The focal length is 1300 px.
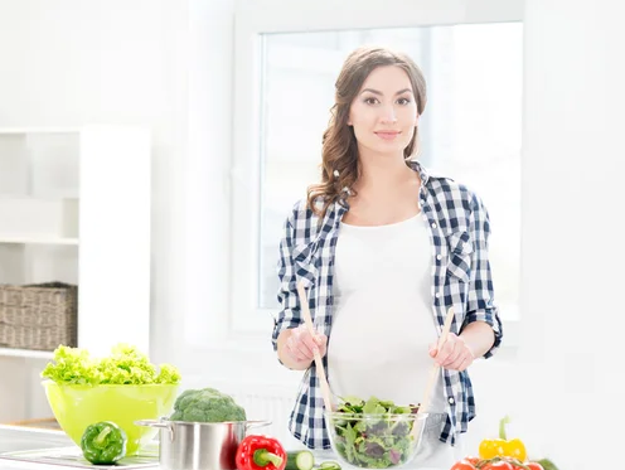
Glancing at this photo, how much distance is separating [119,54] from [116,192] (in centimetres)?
63

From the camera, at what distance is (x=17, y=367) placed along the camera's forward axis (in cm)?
520

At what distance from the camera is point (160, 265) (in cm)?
492

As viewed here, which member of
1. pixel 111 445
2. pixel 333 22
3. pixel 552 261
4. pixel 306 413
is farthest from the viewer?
pixel 333 22

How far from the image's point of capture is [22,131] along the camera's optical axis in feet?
15.8

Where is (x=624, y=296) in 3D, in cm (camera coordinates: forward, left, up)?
(410, -99, -20)

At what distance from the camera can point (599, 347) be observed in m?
4.12

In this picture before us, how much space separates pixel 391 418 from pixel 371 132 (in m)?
0.83

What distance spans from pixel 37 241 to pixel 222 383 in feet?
2.81

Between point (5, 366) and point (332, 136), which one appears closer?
point (332, 136)

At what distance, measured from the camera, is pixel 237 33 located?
5119 millimetres

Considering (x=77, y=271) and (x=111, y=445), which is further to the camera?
(x=77, y=271)

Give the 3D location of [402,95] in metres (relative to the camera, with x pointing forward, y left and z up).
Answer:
(3.05, -0.21, 0.33)

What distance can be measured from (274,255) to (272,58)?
0.77 meters

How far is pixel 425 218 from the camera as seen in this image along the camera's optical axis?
3.00 metres

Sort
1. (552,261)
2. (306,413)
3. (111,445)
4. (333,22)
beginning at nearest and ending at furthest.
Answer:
(111,445) → (306,413) → (552,261) → (333,22)

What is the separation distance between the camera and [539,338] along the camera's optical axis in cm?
419

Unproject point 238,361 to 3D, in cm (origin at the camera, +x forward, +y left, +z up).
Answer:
(481, 27, -47)

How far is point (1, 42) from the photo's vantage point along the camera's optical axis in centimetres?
534

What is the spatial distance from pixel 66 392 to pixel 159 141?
230 cm

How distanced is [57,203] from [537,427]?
190 cm

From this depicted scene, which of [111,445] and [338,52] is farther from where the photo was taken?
[338,52]

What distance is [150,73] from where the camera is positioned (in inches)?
195
